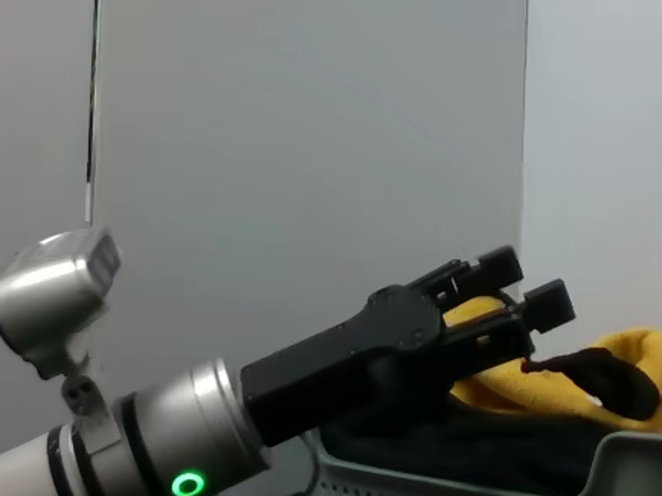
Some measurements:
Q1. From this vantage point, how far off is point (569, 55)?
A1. about 86.5 cm

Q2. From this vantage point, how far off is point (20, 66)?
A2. about 72.3 cm

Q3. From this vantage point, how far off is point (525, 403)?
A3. about 54.7 cm

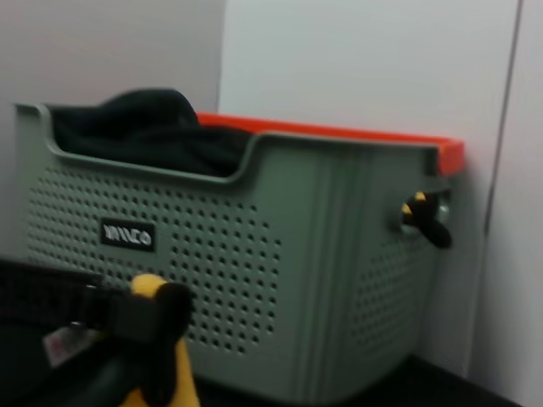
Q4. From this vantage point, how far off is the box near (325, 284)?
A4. about 43.7 cm

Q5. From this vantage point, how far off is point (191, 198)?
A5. about 47.3 cm

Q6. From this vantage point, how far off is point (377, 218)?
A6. about 45.3 cm

